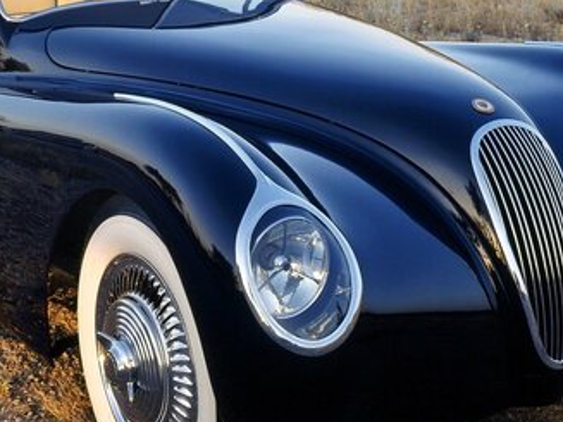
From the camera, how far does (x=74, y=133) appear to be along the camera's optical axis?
3.04 meters

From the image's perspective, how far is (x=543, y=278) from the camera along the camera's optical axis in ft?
9.18

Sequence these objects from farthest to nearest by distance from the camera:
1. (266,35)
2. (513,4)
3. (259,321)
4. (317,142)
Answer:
1. (513,4)
2. (266,35)
3. (317,142)
4. (259,321)

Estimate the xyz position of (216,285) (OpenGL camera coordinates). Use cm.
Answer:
(-15, -17, -248)

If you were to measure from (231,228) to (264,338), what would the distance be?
0.87ft

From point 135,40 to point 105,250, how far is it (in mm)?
935

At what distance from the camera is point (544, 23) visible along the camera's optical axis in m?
11.9

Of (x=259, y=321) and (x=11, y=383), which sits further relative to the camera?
(x=11, y=383)

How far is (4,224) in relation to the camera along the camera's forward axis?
3.47 metres

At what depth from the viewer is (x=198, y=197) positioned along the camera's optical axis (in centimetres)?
254

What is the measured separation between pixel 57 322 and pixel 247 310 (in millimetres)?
1648

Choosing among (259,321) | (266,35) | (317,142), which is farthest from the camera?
(266,35)

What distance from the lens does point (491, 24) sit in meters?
11.8

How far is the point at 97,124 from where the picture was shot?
9.74ft

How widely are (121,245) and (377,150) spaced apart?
74cm

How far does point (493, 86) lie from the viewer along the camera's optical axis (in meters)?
3.30

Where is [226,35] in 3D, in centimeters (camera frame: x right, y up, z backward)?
(-19, 59, -363)

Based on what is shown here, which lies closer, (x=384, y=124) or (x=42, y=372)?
(x=384, y=124)

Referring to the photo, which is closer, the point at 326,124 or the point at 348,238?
the point at 348,238

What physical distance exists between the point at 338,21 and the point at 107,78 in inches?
38.7

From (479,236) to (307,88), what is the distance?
2.42 ft

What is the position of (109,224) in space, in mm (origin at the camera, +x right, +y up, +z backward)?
(-474, -38, -2965)

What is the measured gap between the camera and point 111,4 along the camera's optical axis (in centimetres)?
404
